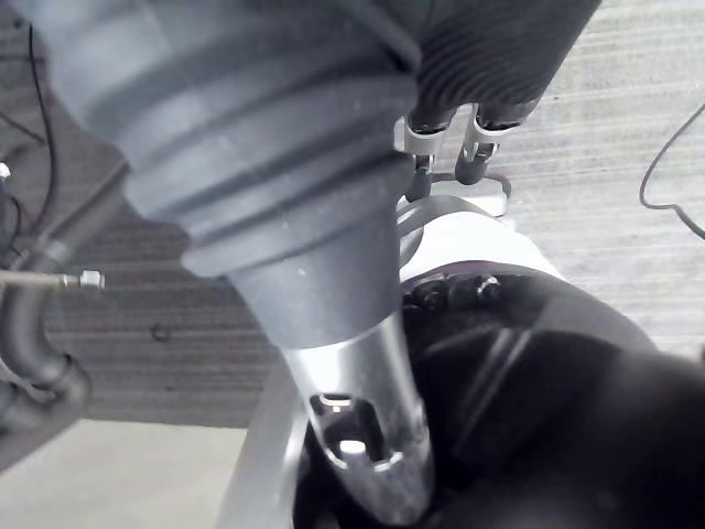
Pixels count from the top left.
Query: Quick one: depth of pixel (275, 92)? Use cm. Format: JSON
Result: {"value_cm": 4.6}
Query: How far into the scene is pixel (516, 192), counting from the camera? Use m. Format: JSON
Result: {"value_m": 0.582}
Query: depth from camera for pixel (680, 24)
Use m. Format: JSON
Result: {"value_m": 0.508}
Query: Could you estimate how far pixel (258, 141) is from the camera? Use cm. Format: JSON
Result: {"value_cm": 4.6}
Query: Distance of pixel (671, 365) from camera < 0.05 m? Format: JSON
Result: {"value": false}
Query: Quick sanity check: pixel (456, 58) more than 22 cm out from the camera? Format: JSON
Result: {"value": false}
